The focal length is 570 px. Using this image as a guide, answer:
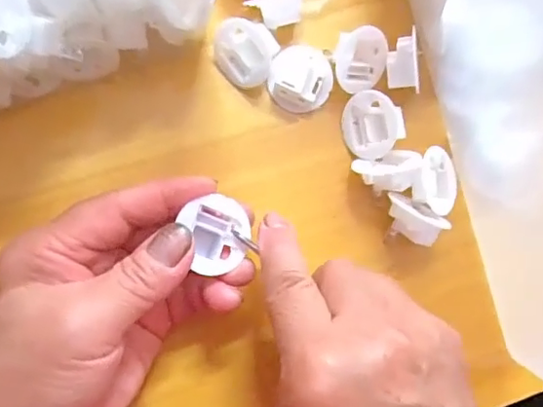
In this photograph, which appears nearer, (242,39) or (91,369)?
(91,369)

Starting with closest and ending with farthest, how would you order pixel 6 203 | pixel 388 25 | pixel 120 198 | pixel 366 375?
pixel 366 375
pixel 120 198
pixel 6 203
pixel 388 25

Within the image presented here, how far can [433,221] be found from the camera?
0.272 m

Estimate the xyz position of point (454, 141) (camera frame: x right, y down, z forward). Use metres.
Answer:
(0.094, -0.032, 0.293)

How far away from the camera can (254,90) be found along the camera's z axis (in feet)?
0.943

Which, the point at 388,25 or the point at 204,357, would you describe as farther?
the point at 388,25

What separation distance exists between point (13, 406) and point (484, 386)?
0.216 metres

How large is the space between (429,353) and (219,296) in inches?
3.39

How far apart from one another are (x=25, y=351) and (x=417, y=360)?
137 mm

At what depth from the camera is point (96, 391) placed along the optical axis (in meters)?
0.211

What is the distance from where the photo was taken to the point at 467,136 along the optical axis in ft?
0.949

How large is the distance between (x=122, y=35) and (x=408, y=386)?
19.1cm

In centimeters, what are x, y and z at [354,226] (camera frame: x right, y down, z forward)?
(4.2, 1.2, 29.0)

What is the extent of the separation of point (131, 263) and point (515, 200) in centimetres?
18.4

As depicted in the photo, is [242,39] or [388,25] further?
[388,25]

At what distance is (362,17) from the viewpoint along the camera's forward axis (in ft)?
0.995

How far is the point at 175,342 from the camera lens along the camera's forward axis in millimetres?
270

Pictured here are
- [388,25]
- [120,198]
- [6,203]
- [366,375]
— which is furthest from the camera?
[388,25]

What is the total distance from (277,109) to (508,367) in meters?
0.175

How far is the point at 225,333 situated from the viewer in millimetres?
272

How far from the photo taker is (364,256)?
11.36 inches

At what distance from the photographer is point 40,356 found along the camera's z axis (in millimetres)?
198

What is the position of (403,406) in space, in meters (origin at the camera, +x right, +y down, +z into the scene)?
(0.045, 0.069, 0.193)
